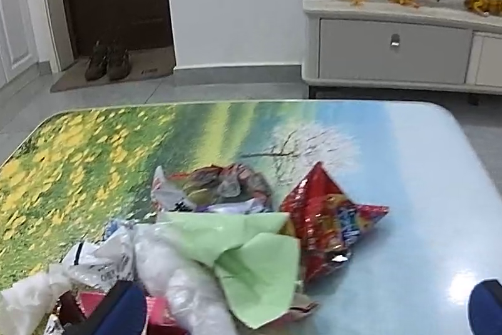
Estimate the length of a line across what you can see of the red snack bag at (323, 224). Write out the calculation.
Real span ≈ 6.1 cm
Endpoints: (288, 193), (350, 248)
Apparent span = sqrt((350 - 288)^2 + (248 - 193)^2) = 83 px
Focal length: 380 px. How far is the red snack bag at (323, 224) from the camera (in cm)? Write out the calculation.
Depth = focal length * real span / apparent span = 380 * 6.1 / 83 = 27.9 cm
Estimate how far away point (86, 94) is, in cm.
170.3
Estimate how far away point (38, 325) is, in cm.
21.3
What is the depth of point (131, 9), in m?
2.04
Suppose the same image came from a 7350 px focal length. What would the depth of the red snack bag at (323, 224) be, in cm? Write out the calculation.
Depth = focal length * real span / apparent span = 7350 * 6.1 / 83 = 540.2 cm
